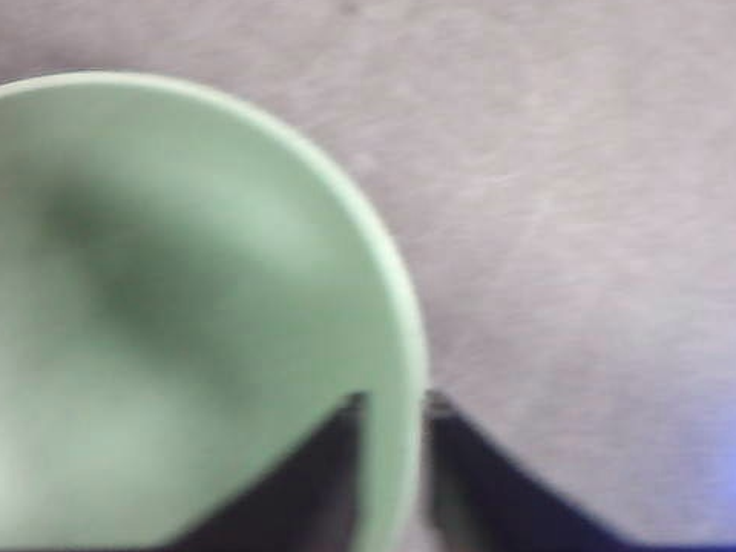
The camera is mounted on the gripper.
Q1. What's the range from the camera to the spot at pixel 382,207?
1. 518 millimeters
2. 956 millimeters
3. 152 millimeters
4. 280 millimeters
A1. 4

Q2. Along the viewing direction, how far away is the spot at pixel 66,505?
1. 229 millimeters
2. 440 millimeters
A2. 1

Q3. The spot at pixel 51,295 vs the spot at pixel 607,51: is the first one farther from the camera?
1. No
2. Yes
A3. 1

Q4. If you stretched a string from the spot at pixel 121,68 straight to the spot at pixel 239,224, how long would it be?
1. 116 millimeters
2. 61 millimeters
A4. 1

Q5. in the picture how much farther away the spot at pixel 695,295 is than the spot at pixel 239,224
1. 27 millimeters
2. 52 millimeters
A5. 2

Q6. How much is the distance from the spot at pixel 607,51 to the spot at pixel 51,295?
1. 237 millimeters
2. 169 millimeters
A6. 1

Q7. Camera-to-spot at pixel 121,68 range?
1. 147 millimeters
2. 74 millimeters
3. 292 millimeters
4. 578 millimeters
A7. 3

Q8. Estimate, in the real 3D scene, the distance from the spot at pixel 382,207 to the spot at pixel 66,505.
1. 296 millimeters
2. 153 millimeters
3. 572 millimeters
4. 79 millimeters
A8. 2

